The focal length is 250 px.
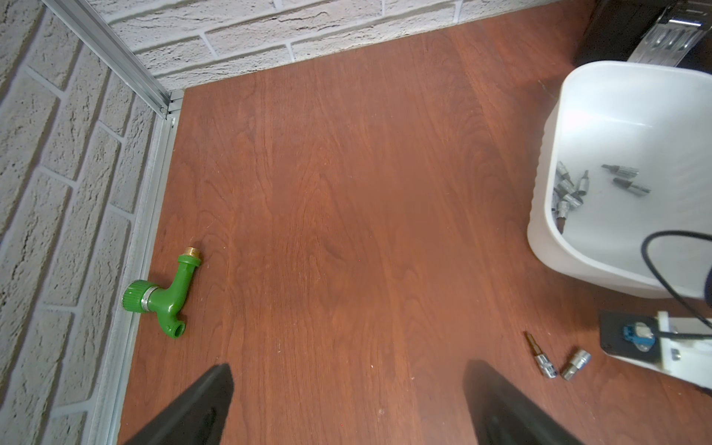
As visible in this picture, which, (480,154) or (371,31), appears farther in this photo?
(371,31)

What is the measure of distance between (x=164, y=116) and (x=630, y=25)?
0.753 meters

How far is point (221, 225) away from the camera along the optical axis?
37.3 centimetres

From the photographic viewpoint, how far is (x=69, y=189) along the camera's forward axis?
13.70 inches

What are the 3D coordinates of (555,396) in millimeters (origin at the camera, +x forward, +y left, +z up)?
(245, -201, -156)

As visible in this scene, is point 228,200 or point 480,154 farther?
point 228,200

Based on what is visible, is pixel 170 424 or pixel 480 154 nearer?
pixel 170 424

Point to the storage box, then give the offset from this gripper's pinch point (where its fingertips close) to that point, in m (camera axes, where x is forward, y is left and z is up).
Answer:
[616, 115], offset (0.240, -0.358, 0.192)

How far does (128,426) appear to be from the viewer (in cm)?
29.5

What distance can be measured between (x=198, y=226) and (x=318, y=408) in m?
0.292

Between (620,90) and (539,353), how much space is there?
321 mm

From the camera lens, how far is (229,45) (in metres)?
0.465

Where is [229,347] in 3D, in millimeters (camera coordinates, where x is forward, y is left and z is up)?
(307, 150, -139)

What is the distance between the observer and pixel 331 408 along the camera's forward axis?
0.882ft

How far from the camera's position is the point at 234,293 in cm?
33.1

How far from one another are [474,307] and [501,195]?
14.3 cm

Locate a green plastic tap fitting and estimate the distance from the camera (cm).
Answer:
(165, 297), 31.8 cm

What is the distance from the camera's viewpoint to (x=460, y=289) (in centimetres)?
29.3

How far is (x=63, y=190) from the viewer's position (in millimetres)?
342
